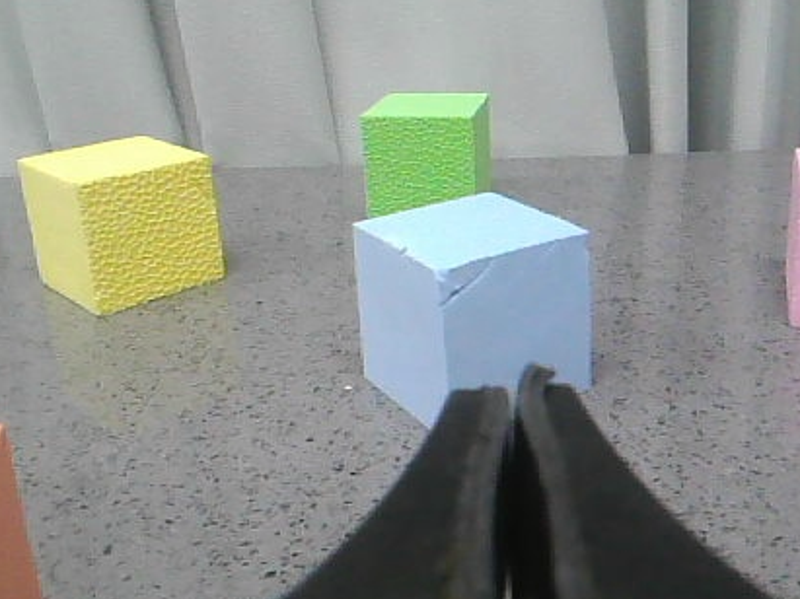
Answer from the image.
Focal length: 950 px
> Not the length, the width: how wide is the yellow cube at (121, 211) (mm)? Format: JSON
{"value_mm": 84}
> Please tell me whether the yellow cube at (121, 211) or the blue block at (475, 281) is farther from the camera. Format: JSON
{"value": "yellow cube"}
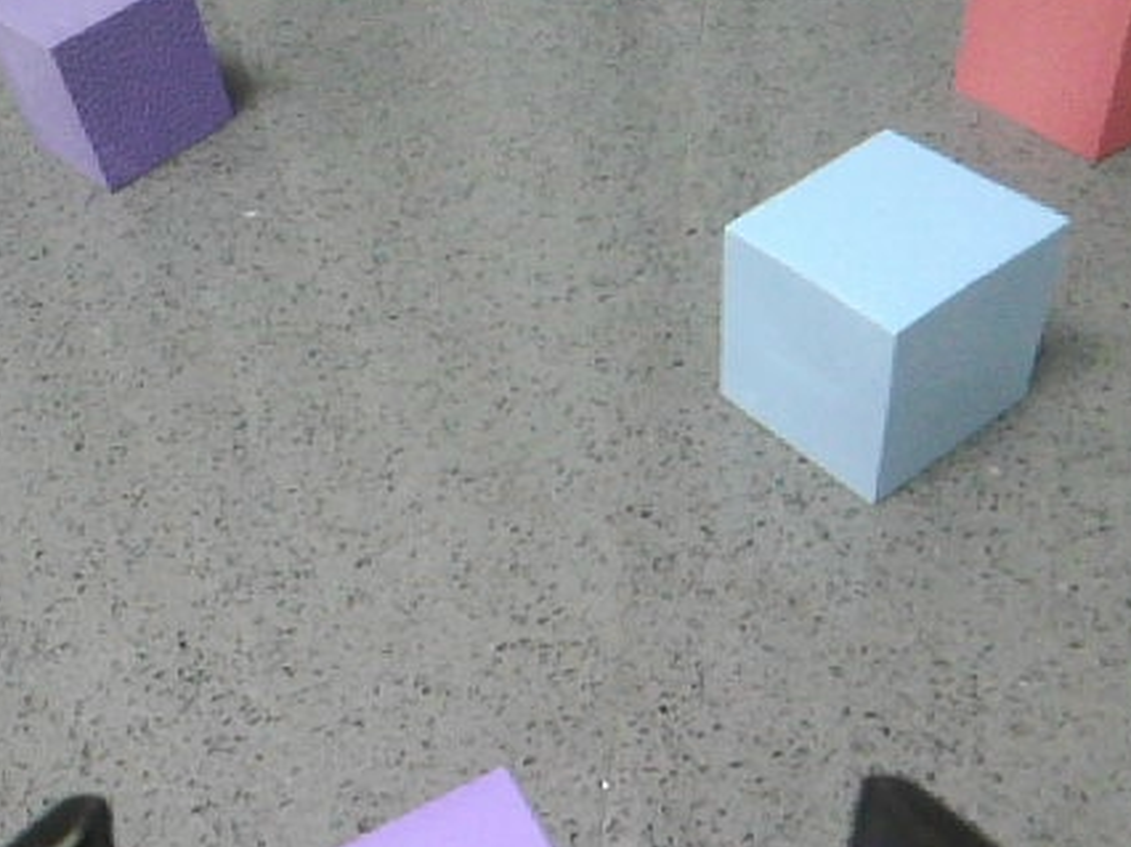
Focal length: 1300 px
> Not the length, the width: how wide is the blue block at (893, 280) (mm)? Format: JSON
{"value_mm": 95}
> Please tell me whether the blue block at (893, 280) or the pink cube at (1105, 25) is farther from the camera. Format: JSON
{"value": "pink cube"}
